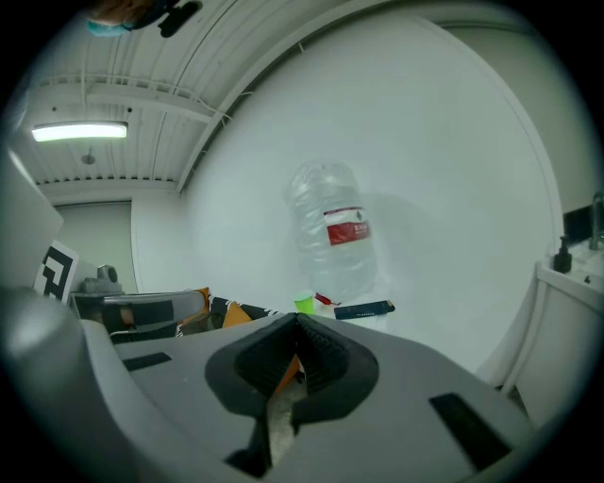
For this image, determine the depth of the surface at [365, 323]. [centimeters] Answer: Measured from the camera, the surface at [365, 323] is 33.3 cm away.
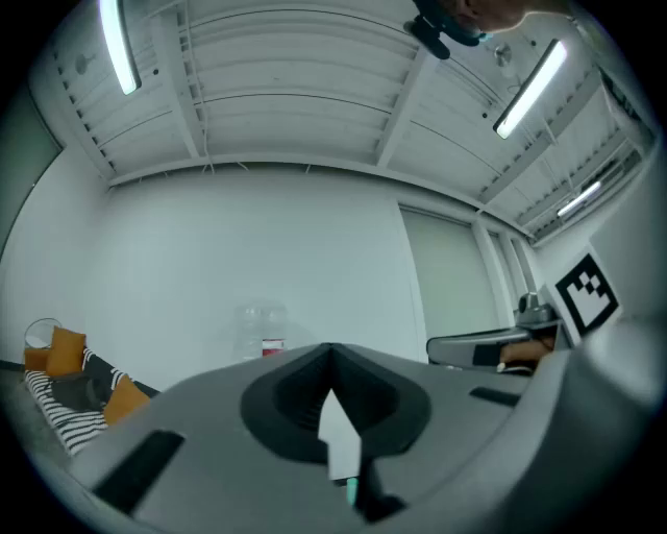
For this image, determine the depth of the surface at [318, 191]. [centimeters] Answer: Measured from the camera, the surface at [318, 191] is 140.1 cm away.
